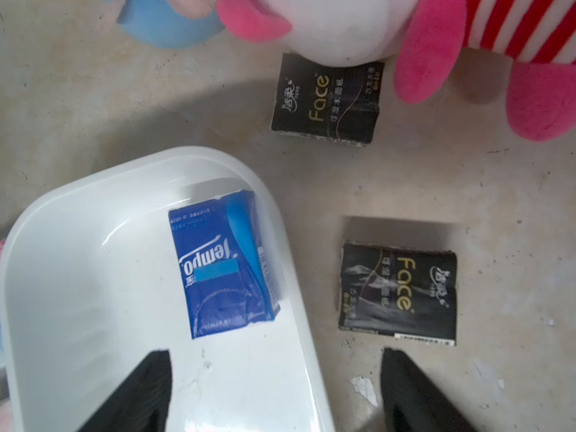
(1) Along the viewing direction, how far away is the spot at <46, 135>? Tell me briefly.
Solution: 23.0 centimeters from the camera.
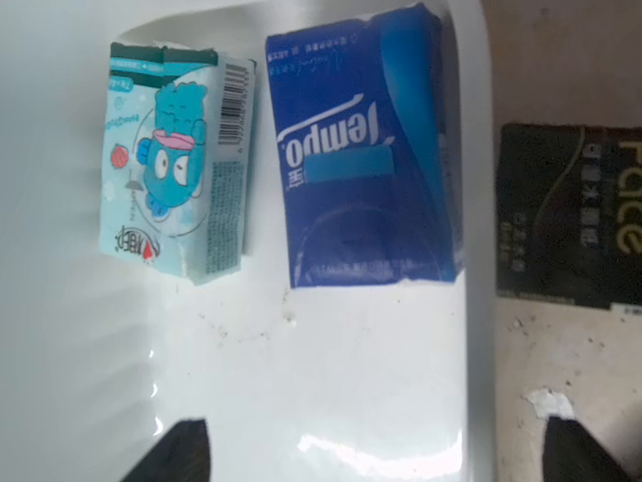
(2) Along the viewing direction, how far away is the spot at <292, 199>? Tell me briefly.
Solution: 14.5 centimeters from the camera.
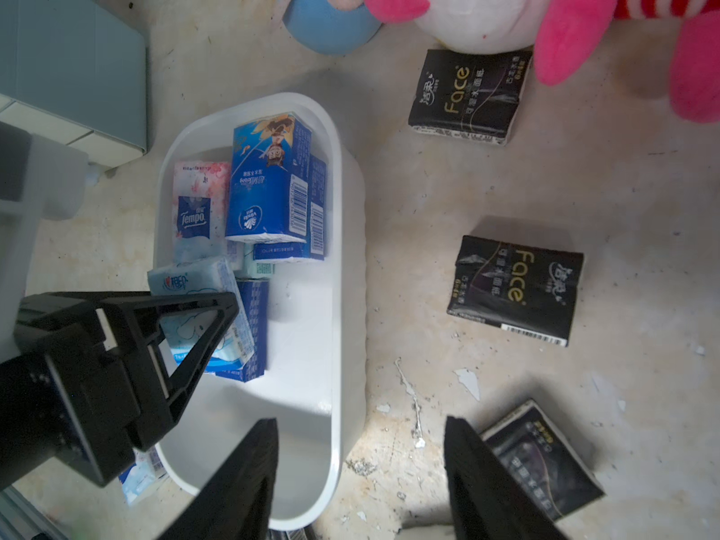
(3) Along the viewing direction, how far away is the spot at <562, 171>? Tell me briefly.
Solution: 18.2 centimeters from the camera.
